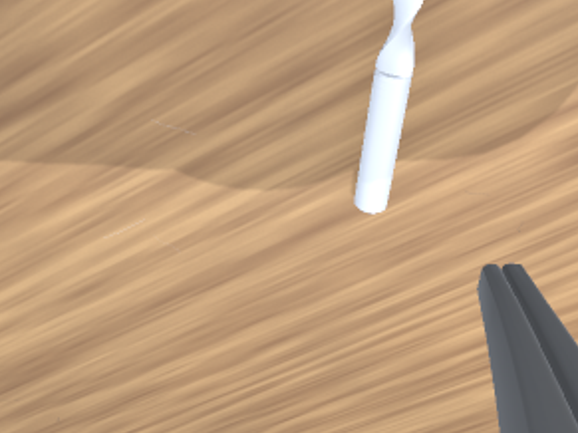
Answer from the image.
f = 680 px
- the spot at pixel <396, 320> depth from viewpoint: 0.263 m
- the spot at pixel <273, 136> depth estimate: 0.205 m
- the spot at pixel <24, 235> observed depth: 0.226 m
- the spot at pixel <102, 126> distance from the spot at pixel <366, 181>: 0.082 m
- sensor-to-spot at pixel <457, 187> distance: 0.222 m
